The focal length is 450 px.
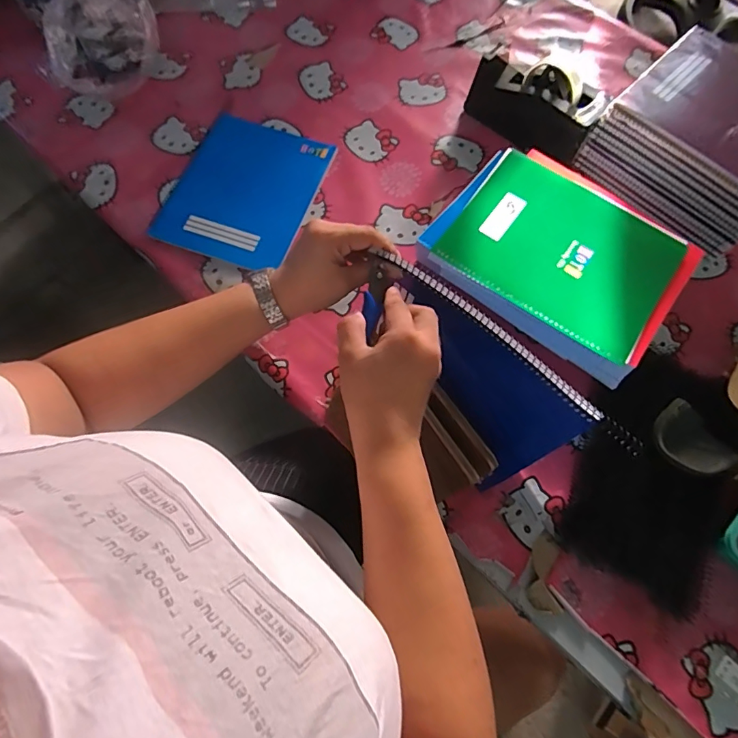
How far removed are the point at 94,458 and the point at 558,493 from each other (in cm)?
49.1

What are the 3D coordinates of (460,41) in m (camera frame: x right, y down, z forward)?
(0.162, -0.584, 0.801)

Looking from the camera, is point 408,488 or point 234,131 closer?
point 408,488

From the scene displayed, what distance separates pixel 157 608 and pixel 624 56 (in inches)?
40.68

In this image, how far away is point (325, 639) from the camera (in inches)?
8.99

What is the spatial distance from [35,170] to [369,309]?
1.189 meters

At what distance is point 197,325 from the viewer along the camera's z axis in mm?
407

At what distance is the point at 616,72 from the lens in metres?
0.782

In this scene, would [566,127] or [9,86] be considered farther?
[9,86]

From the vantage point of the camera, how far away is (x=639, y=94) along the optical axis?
61.0 cm

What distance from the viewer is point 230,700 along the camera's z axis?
7.28 inches

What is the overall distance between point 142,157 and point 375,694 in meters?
0.773

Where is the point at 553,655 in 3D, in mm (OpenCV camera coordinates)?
(239, 371, 582)

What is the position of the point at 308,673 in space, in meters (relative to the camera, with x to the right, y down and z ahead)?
(-0.028, 0.142, 0.209)

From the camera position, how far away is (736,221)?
585mm

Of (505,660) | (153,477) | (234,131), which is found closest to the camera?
(153,477)

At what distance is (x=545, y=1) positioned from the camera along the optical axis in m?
0.829

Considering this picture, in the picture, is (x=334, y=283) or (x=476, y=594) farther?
(x=476, y=594)

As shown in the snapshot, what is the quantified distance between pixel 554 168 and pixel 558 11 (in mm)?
470

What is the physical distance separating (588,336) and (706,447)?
19.2 centimetres

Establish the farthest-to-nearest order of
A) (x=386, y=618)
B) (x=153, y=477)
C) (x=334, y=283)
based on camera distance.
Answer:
(x=334, y=283)
(x=386, y=618)
(x=153, y=477)

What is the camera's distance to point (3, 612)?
0.567 ft

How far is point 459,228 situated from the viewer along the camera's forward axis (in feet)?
1.798
